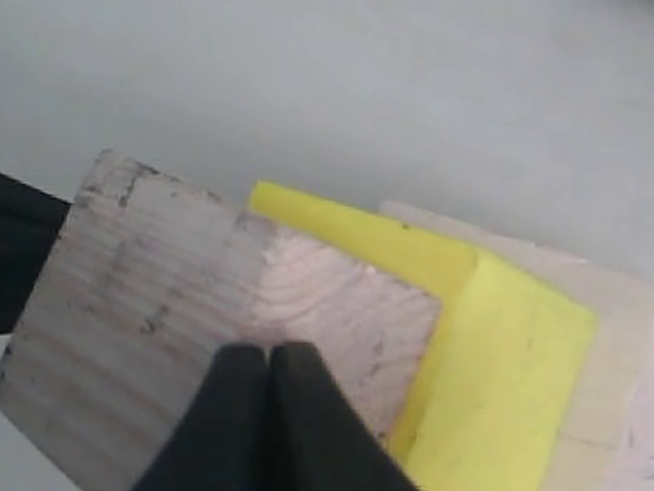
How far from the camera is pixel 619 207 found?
0.30 metres

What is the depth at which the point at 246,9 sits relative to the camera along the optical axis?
427mm

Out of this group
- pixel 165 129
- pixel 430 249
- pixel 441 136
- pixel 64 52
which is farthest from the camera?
pixel 64 52

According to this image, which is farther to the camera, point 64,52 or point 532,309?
point 64,52

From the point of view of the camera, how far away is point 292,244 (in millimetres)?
131

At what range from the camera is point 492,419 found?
181mm

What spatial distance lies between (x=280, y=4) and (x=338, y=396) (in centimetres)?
34.0

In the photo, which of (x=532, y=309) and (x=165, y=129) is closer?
(x=532, y=309)

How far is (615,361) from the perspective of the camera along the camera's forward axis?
0.671 ft

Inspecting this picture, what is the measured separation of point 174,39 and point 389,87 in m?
0.15

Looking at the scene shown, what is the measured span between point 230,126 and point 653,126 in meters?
0.19

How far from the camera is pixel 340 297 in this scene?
14.2 cm

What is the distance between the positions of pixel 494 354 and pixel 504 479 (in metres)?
0.03

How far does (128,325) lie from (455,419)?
0.07 metres

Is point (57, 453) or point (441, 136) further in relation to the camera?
point (441, 136)

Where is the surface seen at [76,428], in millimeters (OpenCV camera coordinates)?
(-40, 29, 141)

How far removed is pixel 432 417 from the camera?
16.3cm

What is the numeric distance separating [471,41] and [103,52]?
0.24m

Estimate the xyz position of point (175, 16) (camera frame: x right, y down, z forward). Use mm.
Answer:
(-82, -124, 459)

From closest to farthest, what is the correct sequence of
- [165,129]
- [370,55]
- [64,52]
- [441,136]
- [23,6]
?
[441,136]
[370,55]
[165,129]
[64,52]
[23,6]

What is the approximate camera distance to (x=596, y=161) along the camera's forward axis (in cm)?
30.3

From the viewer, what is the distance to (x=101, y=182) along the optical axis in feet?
0.51

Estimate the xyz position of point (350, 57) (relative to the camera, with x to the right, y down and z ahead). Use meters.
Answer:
(0.011, -0.083, 0.379)
